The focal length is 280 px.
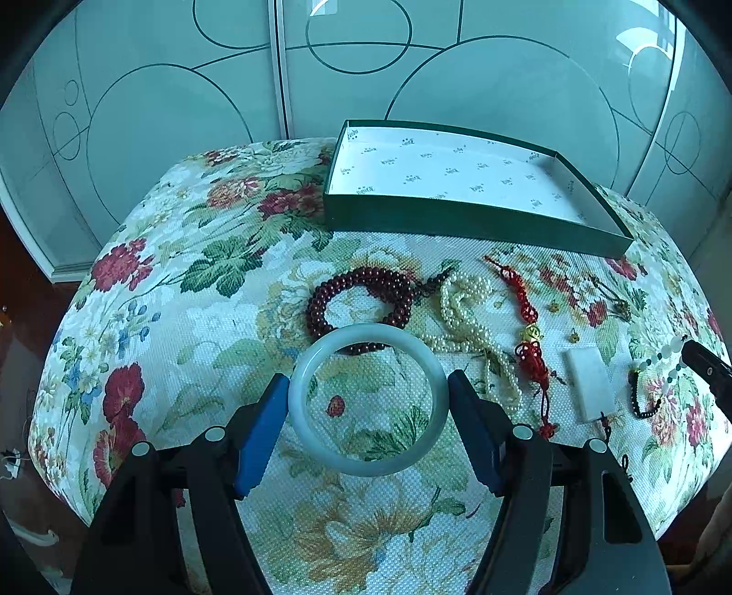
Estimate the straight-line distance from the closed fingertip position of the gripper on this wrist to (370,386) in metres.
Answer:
0.024

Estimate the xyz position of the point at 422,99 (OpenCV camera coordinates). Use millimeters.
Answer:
(83, -319, 342)

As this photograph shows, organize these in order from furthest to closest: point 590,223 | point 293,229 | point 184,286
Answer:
point 590,223, point 293,229, point 184,286

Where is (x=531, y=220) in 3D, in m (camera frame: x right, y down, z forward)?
(0.139, -0.073, 0.203)

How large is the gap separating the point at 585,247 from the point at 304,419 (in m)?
0.295

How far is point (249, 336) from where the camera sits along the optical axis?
6.62 inches

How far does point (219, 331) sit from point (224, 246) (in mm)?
88

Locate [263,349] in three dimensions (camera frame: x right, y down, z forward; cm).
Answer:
(-6.5, 2.7, 16.3)

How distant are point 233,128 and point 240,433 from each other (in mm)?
505

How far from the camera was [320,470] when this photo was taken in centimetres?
12.4

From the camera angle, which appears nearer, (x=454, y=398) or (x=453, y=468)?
(x=454, y=398)

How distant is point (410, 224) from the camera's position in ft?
0.718

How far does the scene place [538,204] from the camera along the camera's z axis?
27.3 cm

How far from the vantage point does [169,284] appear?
194mm

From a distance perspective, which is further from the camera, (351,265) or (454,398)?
(351,265)

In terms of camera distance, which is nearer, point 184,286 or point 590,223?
point 184,286

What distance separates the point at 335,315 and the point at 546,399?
5.64 inches

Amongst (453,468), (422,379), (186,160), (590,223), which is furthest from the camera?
(186,160)

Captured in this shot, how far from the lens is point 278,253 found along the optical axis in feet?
0.697

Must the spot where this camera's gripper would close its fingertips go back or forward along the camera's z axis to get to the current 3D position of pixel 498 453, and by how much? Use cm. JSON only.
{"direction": "back", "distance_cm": 6.9}

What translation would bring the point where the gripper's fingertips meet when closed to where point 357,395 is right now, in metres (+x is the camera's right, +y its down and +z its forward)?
(-0.006, 0.014, 0.018)

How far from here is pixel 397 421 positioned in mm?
141

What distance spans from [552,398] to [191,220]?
354 millimetres

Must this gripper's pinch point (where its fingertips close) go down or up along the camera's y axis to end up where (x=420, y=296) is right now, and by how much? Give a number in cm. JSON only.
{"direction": "up", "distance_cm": 4.1}

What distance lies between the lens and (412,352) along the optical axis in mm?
128

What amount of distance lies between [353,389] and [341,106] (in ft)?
1.365

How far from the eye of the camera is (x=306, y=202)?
255 millimetres
